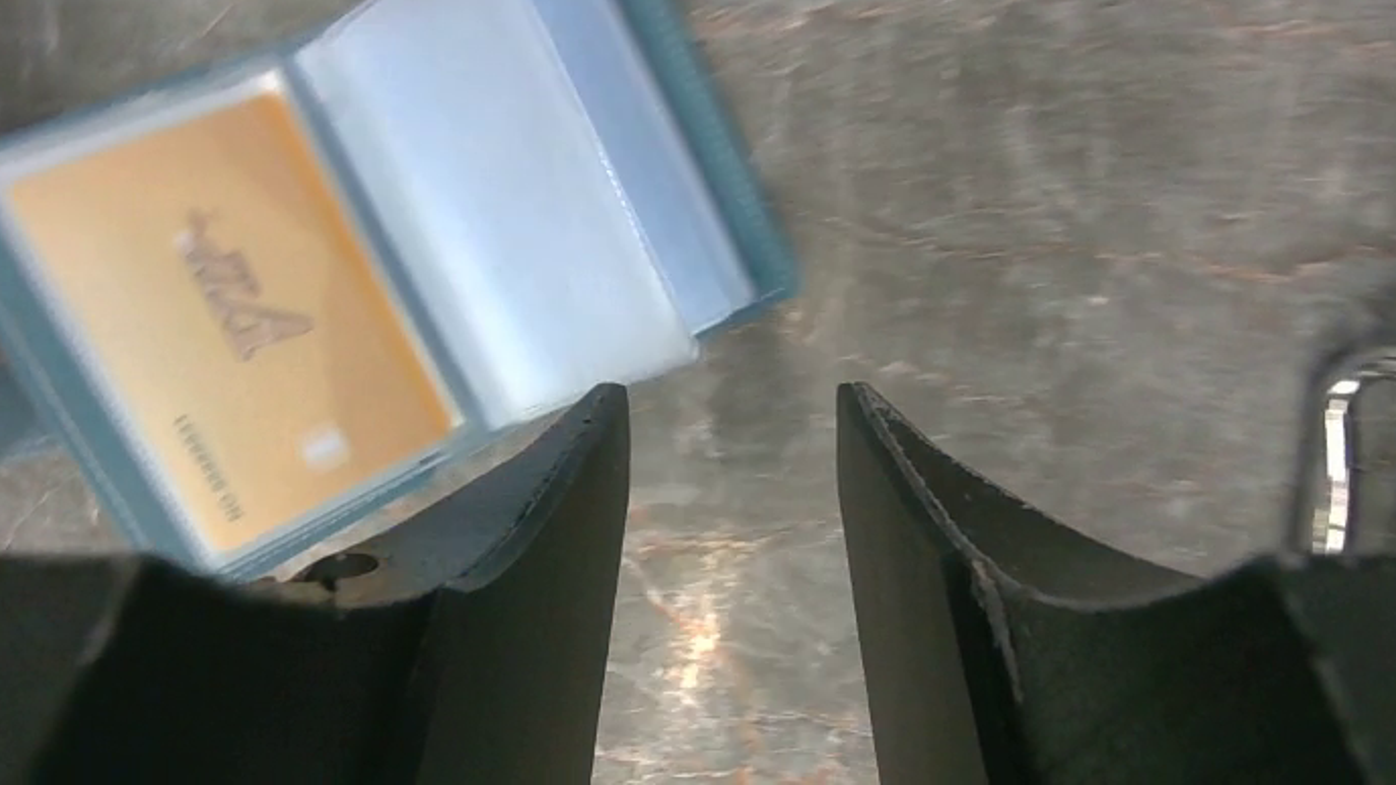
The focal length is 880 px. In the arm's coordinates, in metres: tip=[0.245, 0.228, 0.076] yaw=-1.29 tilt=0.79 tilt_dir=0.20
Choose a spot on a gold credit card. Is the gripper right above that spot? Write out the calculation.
Gold credit card: pixel (155, 201)
Going straight down, the gripper lands at: (714, 343)
Offset right in the picture ≈ -0.122 m
Offset up in the picture ≈ 0.035 m
Picture right, in the arm's axes = (cos(yaw), sin(yaw)) = (cos(-1.29), sin(-1.29)) = (0.277, -0.961)
Picture up, in the arm's axes = (-sin(yaw), cos(yaw)) = (0.961, 0.277)
Move = offset right · picture right + offset up · picture up = -0.122 · (0.277, -0.961) + 0.035 · (0.961, 0.277) = (0.000, 0.127) m
Target = tip + move = (0.245, 0.228) + (0.000, 0.127) = (0.245, 0.355) m
Length of the move = √(0.000² + 0.127²) = 0.127 m
Lined up (within 0.02 m)? 0.127 ≥ 0.02, so no
